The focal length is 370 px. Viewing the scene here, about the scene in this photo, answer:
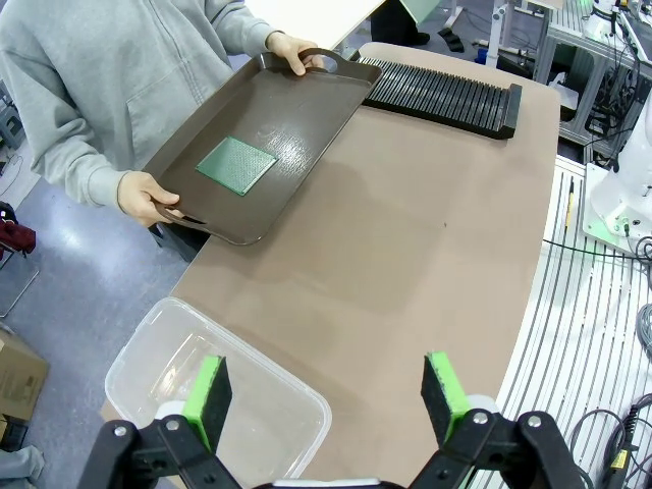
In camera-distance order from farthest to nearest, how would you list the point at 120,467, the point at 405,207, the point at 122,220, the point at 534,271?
the point at 122,220, the point at 405,207, the point at 534,271, the point at 120,467

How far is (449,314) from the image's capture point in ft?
1.852

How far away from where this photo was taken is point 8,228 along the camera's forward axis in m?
1.672

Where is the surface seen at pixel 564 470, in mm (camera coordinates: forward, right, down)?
(65, 59, 55)

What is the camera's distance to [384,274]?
61.4 centimetres

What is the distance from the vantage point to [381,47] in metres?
0.957

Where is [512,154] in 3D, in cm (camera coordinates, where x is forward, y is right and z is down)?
(70.5, 40.2, -20.5)

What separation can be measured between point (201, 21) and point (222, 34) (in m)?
0.078

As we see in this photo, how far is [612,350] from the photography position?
595 mm

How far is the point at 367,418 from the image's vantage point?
0.503 m

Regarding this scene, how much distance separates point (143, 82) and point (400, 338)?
2.067 feet

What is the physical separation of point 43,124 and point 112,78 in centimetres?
15.0

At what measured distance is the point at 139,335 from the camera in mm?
512

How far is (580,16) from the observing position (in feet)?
4.068

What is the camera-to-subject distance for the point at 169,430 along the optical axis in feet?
0.298

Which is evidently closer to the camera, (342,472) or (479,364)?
(342,472)

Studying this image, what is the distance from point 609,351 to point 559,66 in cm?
197.5

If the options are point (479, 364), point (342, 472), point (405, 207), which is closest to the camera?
point (342, 472)

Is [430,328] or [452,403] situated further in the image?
[430,328]

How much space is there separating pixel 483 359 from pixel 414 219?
0.278 metres

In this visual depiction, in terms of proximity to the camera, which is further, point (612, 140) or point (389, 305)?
point (612, 140)

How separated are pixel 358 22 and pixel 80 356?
6.379 ft

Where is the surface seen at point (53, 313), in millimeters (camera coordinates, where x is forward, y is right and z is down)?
(1692, -1576, 368)
